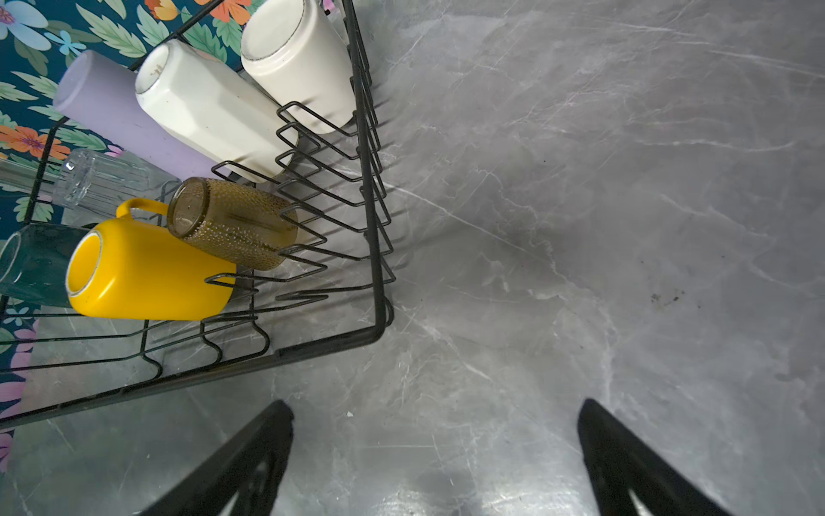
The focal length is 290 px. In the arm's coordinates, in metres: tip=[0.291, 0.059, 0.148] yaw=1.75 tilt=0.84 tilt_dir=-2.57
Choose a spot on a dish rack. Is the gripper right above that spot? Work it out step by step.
Dish rack: at (316, 162)
Where the gripper would land: (500, 377)
Error right in the image ≈ -0.171 m
Error up in the image ≈ 0.191 m
Image right, in the arm's axes = (cos(yaw), sin(yaw)) = (cos(1.75), sin(1.75)) = (-0.178, 0.984)
Image up, in the arm's axes = (-sin(yaw), cos(yaw)) = (-0.984, -0.178)
Move = error right × image right + error up × image up = -0.171 × (-0.178, 0.984) + 0.191 × (-0.984, -0.178) = (-0.158, -0.202) m
Goal = tip + move = (0.291, 0.059) + (-0.158, -0.202) = (0.133, -0.143) m
Distance to move = √((-0.158)² + (-0.202)²) = 0.256 m
Lined up (within 0.02 m)? 0.256 ≥ 0.02, so no
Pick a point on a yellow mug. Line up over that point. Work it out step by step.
Yellow mug: at (135, 274)
Where the gripper would land: (500, 377)
Error right in the image ≈ -0.269 m
Error up in the image ≈ 0.070 m
Image right, in the arm's axes = (cos(yaw), sin(yaw)) = (cos(1.75), sin(1.75)) = (-0.178, 0.984)
Image up, in the arm's axes = (-sin(yaw), cos(yaw)) = (-0.984, -0.178)
Move = error right × image right + error up × image up = -0.269 × (-0.178, 0.984) + 0.070 × (-0.984, -0.178) = (-0.021, -0.277) m
Goal = tip + move = (0.291, 0.059) + (-0.021, -0.277) = (0.270, -0.218) m
Distance to move = √((-0.021)² + (-0.277)²) = 0.278 m
Lined up before moving (within 0.02 m)? 0.278 ≥ 0.02, so no
